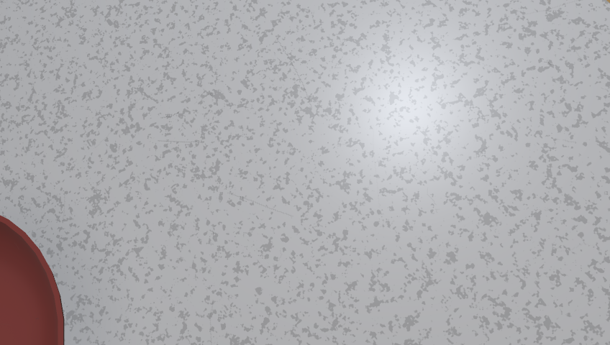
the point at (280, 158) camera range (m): 0.279
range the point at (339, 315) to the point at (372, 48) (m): 0.159
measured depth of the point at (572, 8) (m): 0.272
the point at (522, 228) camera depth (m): 0.251
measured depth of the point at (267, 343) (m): 0.258
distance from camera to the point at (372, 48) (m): 0.285
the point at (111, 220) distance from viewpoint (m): 0.286
